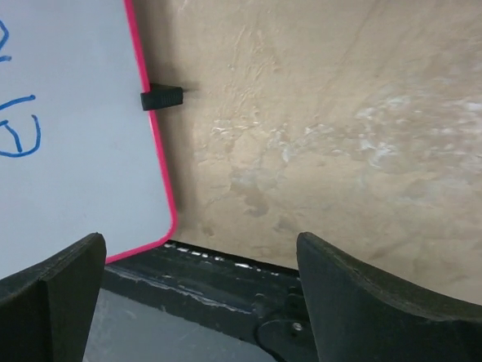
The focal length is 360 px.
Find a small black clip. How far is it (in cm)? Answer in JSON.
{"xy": [162, 97], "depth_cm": 26.1}
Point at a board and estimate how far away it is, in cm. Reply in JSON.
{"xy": [8, 158], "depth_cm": 25.4}
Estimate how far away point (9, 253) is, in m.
0.29
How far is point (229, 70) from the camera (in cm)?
25.5
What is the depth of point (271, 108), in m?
0.26
